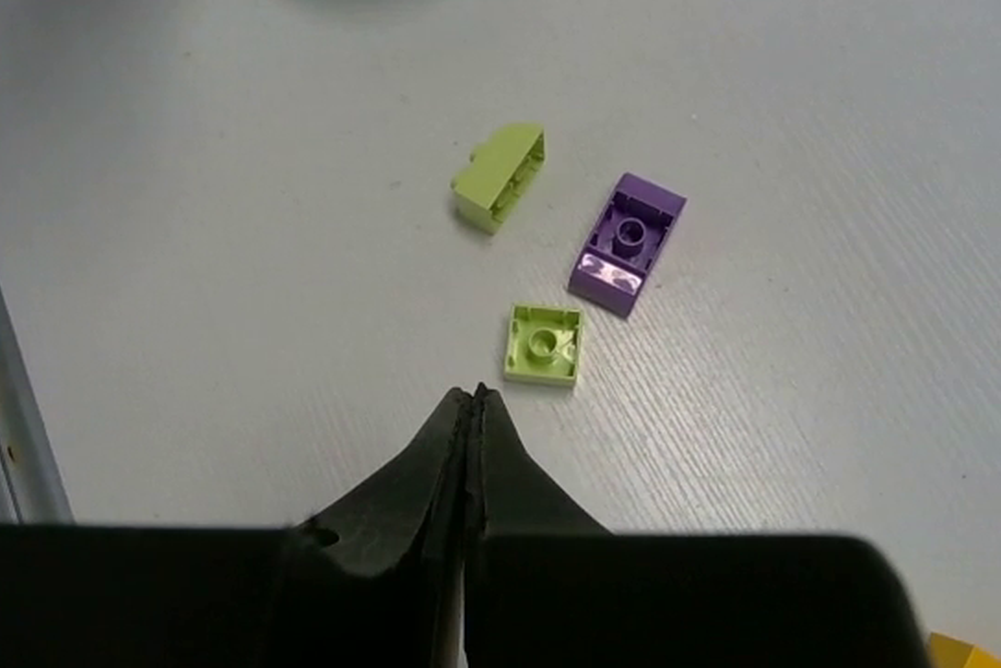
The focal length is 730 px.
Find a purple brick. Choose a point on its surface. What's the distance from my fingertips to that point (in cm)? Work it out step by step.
Where the fingertips would meet: pixel (473, 407), depth ≈ 14.9 cm
Purple brick: pixel (616, 261), depth ≈ 32.1 cm
Ahead = object depth - fingertip depth = 32.1 - 14.9 = 17.2 cm
Right of the fingertips ≈ 5.6 cm
Down from the fingertips ≈ -4.6 cm
Total distance = √(ahead² + right² + down²) = √(17.2² + 5.6² + (-4.6)²) = 18.7 cm
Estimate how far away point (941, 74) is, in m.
0.357
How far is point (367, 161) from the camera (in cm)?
36.7
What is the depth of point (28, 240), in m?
0.369
